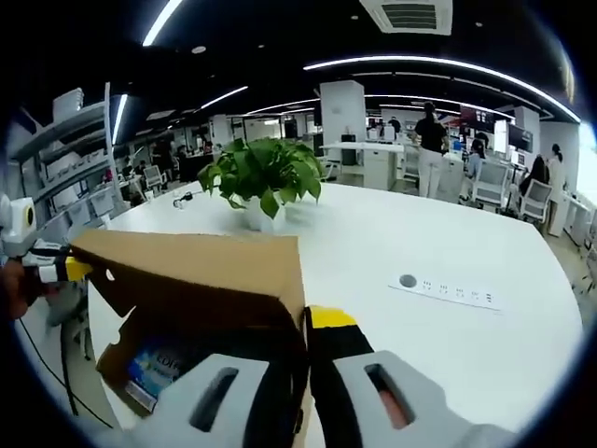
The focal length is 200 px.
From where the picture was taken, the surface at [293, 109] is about 5.26 m away.
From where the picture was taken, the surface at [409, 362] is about 0.20 m away.
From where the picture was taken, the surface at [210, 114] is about 5.09 m away.
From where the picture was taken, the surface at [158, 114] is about 4.14 m away.
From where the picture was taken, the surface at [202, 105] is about 4.76 m away.
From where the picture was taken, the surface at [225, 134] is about 5.46 m away.
